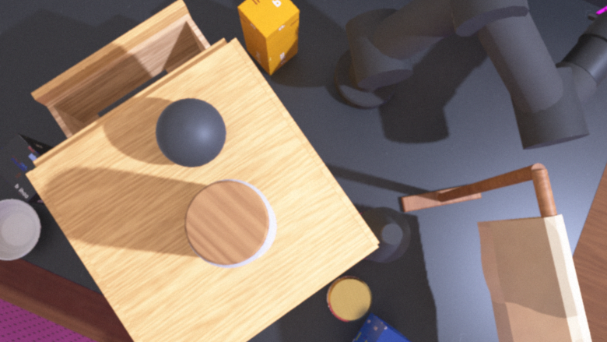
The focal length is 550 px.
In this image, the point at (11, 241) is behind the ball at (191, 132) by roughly 53.6 centimetres.
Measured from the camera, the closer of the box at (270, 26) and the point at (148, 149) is the point at (148, 149).
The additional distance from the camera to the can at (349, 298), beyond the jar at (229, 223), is 58.6 centimetres.
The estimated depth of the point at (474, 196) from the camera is 109.9 centimetres.
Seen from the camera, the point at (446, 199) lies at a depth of 104.5 centimetres.
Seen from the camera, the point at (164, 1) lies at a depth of 114.6 centimetres.
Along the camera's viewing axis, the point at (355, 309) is 104.3 centimetres out.
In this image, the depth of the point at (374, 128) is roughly 112.4 centimetres.
